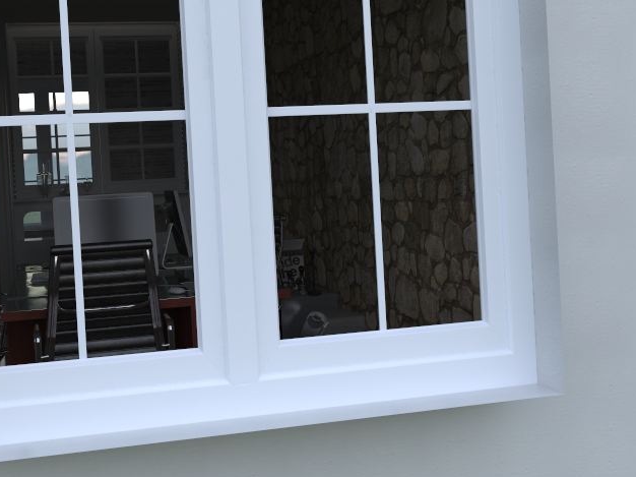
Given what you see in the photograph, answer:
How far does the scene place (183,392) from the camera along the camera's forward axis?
2.10 m

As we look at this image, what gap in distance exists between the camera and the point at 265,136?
7.01 feet

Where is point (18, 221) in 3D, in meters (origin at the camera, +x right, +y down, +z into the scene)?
(-2.53, -0.14, 7.49)

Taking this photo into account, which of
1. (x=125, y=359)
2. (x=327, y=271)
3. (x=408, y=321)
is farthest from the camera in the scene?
(x=327, y=271)

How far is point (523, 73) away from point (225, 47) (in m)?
0.77

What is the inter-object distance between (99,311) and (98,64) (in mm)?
4555

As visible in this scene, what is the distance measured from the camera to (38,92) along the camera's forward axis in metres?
7.64

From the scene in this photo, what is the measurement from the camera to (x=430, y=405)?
2.18m

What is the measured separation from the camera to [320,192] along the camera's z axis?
21.0ft

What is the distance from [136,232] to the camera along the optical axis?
4.36 m

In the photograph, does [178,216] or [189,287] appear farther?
[178,216]

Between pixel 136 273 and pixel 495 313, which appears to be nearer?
pixel 495 313

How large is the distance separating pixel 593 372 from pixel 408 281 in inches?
94.2

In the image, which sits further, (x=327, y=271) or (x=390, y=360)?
(x=327, y=271)

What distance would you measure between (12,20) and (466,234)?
4736 mm

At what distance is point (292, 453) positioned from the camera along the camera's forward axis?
2321 mm

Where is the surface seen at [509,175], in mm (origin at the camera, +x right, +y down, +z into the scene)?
(485, -161, 2309)

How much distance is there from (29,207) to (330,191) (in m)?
2.86

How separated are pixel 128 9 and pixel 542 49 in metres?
5.88

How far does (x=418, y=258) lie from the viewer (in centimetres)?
478

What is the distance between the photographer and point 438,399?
224cm

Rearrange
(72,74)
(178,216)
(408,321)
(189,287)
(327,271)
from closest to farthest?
(189,287)
(408,321)
(178,216)
(327,271)
(72,74)

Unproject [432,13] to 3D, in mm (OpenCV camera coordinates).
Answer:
(559, -1099, 4392)
